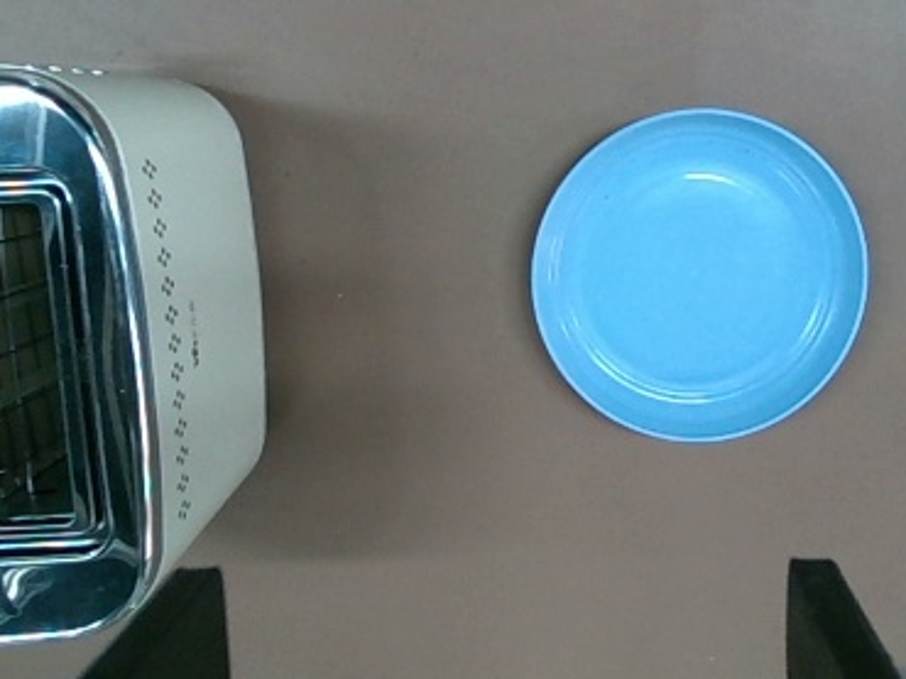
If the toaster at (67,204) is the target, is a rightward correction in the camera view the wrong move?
yes
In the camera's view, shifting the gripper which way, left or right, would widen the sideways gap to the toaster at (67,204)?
right
